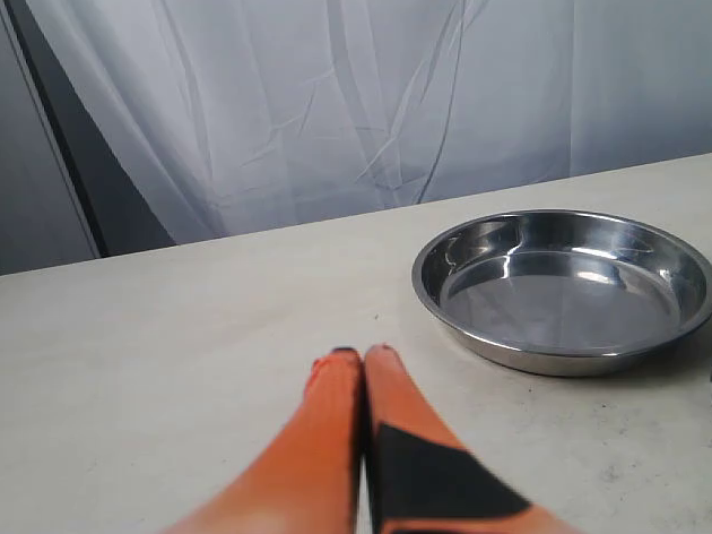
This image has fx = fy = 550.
What is the depth value of the steel bowl at (561,301) in inches? Digits only.
19.8
Let me know the depth of the spot at (467,328). Report lengths in inches. Digits only.
16.2
How much distance separates the camera from the spot at (658,152) in inches? Digits only.
32.3
is the camera less than 30 inches away from the spot at (401,349)
Yes
Would you say the spot at (600,450) sits under 30 inches away from the camera?
Yes
How far off is the spot at (579,70) from whoever took this picture in inches? Digits only.
29.6
Checking: how far is the spot at (659,120) from my camera right now in inches? Digits only.
31.4
